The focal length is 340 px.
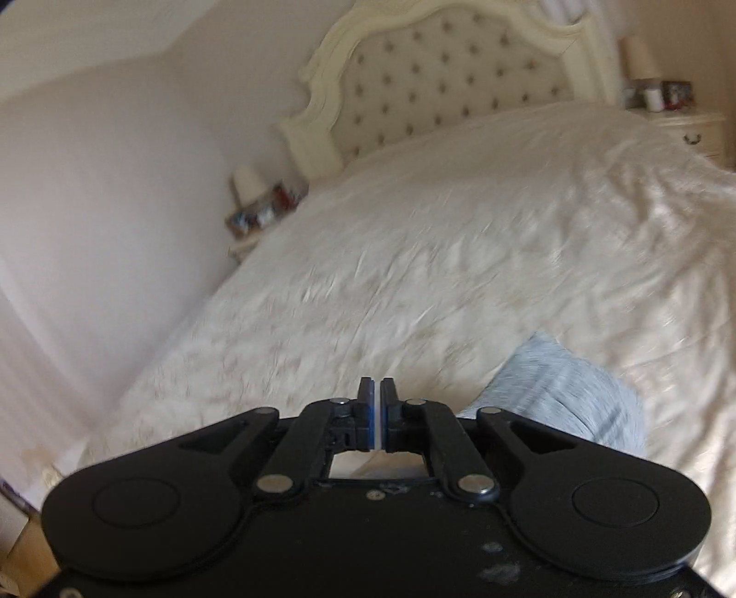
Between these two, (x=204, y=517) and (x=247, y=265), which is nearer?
(x=204, y=517)

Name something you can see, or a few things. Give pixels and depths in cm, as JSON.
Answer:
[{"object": "tufted headboard", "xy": [456, 78], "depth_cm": 139.6}, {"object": "wide bed", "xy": [460, 257], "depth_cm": 73.5}]

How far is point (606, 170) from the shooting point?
0.74m

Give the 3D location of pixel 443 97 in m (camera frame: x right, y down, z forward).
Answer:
(0.351, -1.068, 1.477)

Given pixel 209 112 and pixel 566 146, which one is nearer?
pixel 566 146

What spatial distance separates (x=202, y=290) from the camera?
1.83 meters

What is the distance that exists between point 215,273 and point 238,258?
0.18 metres

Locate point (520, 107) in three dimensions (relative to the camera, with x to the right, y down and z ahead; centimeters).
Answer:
(72.2, -98.6, 136.4)

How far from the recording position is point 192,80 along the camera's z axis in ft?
5.45

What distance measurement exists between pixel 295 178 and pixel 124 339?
1.37m

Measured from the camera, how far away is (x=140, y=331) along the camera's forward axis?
4.795 ft

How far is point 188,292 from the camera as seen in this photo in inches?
68.97

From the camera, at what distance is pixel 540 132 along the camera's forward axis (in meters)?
1.10

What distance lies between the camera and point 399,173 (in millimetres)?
1360

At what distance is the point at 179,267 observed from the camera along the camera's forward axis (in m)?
1.72

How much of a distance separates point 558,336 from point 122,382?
1.78 meters

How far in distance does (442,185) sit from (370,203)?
288 mm

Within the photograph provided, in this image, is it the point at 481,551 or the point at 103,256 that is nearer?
the point at 481,551
